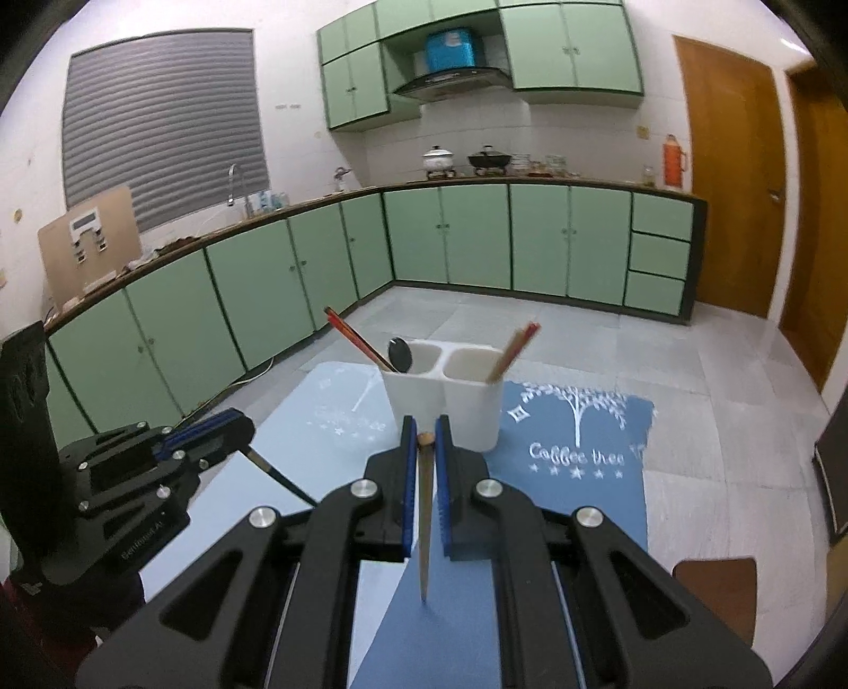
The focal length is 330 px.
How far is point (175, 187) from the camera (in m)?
1.32
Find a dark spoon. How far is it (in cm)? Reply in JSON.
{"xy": [398, 350], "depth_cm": 42.5}
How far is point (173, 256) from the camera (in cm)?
106.1
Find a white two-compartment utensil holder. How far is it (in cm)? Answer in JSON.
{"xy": [445, 379], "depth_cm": 36.0}
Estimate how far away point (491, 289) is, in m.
2.14
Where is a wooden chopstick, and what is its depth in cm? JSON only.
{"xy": [334, 319], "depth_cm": 33.7}
